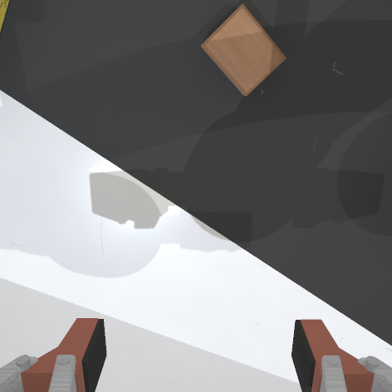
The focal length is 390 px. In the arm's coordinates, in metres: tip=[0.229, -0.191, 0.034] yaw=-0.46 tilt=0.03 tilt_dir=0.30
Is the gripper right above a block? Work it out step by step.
Block: pixel (243, 50)
Going straight down, the gripper lands at: (198, 248)
Gap right in the picture ≈ 0.022 m
Gap up in the picture ≈ 0.124 m
Picture right, in the arm's axes = (cos(yaw), sin(yaw)) = (cos(-0.46), sin(-0.46)) = (0.896, -0.444)
Picture up, in the arm's axes = (-sin(yaw), cos(yaw)) = (0.444, 0.896)
Move = gap right × picture right + gap up × picture up = 0.022 × (0.896, -0.444) + 0.124 × (0.444, 0.896) = (0.075, 0.101) m
Target = tip + move = (0.229, -0.191) + (0.075, 0.101) = (0.304, -0.090) m
Distance to move = √(0.075² + 0.101²) = 0.126 m
Lined up (within 0.02 m)? 0.126 ≥ 0.02, so no
